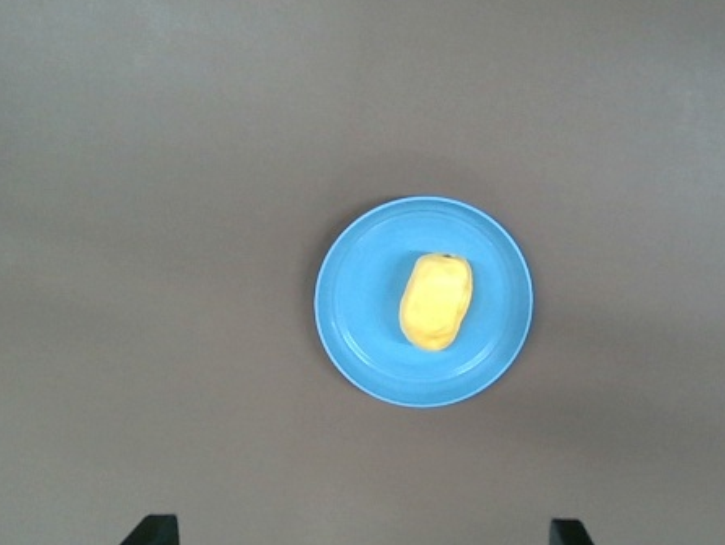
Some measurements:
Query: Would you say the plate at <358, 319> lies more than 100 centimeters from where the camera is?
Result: No.
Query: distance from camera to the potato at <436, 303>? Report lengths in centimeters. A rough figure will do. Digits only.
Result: 54
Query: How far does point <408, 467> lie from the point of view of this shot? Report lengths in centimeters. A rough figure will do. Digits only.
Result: 63
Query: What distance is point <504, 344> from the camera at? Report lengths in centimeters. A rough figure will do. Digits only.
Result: 58
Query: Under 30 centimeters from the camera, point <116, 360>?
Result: No.
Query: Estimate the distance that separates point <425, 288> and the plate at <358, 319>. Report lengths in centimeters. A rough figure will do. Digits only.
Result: 8
